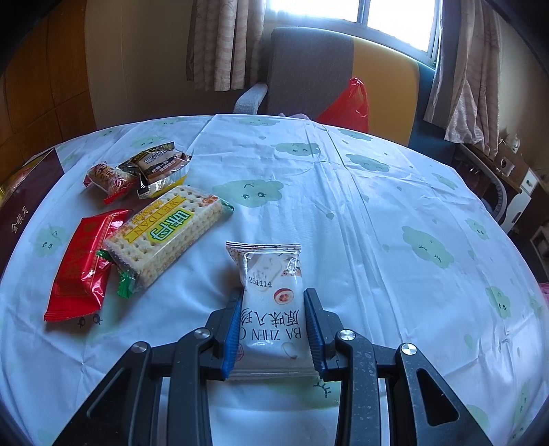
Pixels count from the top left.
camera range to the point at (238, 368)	9 cm
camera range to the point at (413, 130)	81 cm
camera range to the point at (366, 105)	50 cm
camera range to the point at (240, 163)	23 cm
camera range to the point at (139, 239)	12 cm
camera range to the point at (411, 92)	69 cm
